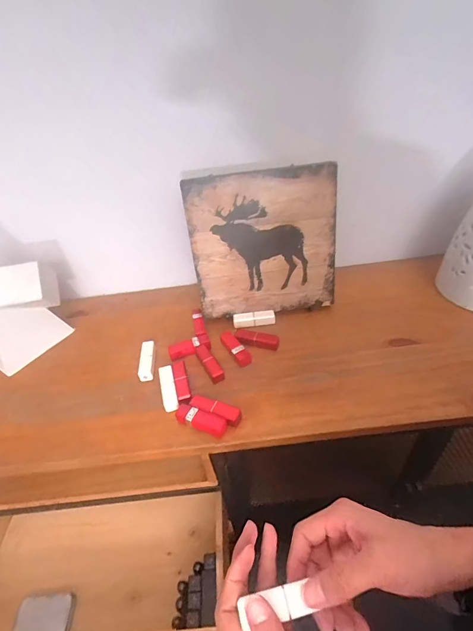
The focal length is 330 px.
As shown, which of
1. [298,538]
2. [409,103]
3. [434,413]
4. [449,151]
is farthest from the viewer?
[449,151]

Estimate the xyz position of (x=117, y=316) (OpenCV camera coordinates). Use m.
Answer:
(-0.255, 0.002, 0.715)

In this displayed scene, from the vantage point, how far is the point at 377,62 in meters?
0.433

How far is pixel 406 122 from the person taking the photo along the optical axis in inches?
22.71

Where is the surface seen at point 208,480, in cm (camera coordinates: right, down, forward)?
(-4.7, 28.4, 57.3)

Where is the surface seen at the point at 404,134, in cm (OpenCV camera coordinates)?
(31.4, -33.7, 62.1)

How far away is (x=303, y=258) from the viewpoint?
603 millimetres

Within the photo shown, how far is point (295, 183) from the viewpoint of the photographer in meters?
0.547

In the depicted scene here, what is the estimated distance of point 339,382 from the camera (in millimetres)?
525

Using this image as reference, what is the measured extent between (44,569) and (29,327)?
46.0 cm

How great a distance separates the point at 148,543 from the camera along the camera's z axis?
2.138 ft

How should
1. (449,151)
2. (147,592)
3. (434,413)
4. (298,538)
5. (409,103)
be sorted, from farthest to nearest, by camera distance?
(449,151)
(147,592)
(409,103)
(434,413)
(298,538)

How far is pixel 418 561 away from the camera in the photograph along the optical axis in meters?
0.266

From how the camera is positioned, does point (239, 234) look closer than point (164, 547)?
Yes

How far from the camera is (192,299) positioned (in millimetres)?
718

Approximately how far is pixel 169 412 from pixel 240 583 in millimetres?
264

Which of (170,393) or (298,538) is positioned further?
(170,393)

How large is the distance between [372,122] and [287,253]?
27.7cm

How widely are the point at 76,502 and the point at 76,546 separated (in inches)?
6.13

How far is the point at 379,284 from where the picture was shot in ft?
2.377

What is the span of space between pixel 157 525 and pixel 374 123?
869mm

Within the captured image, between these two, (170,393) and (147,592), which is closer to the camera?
(170,393)

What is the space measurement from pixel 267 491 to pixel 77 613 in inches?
15.79
